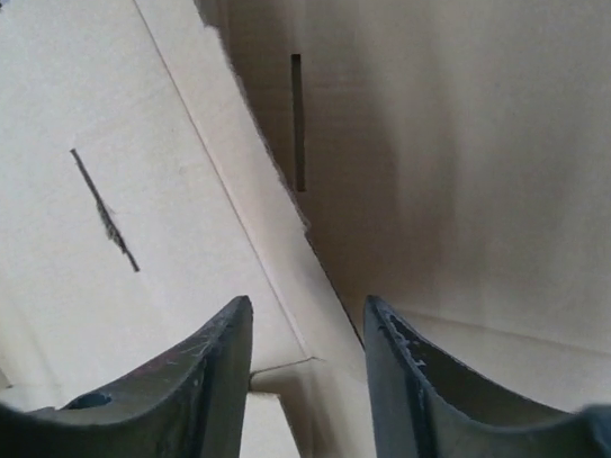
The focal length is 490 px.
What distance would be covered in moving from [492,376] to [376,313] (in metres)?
0.054

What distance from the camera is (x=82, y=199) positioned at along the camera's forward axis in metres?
0.236

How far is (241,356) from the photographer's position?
0.390 feet

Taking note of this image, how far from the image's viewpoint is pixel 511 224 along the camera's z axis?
0.140 metres

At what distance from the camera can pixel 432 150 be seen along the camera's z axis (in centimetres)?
14.8

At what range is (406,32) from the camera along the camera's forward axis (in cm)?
14.5

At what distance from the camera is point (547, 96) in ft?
0.422

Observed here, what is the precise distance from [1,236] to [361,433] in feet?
0.775

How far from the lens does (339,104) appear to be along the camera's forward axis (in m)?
0.161

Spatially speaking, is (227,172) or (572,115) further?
(227,172)

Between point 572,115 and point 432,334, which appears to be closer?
point 572,115

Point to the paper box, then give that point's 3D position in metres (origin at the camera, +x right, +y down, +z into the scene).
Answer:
(46, 190), at (-0.128, -0.019, 0.245)

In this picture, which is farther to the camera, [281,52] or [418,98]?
[281,52]

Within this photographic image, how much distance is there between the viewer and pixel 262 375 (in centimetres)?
20.0

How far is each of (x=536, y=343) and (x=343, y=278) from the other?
0.215 ft

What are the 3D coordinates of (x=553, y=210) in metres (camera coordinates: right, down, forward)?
(0.069, -0.005, 0.133)

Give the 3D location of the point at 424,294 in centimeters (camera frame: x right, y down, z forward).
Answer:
(3.9, 2.1, 15.8)

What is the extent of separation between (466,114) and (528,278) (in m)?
0.051
